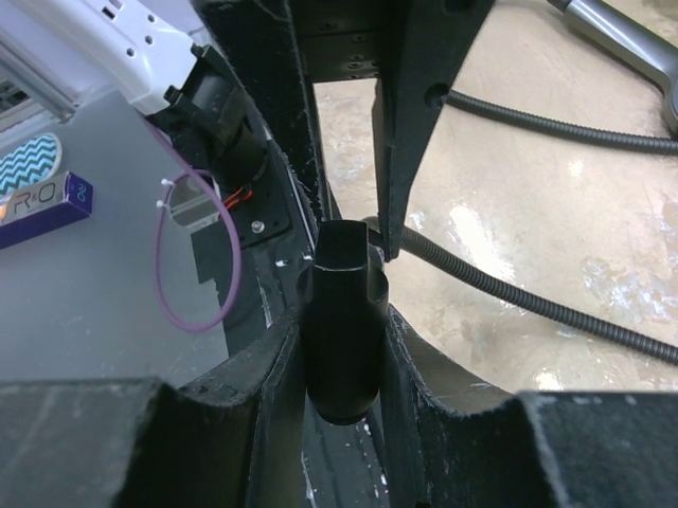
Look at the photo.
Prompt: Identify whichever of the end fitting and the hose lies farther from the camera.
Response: The hose, it's more distant.

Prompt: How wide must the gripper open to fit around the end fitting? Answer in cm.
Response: 2.3 centimetres or so.

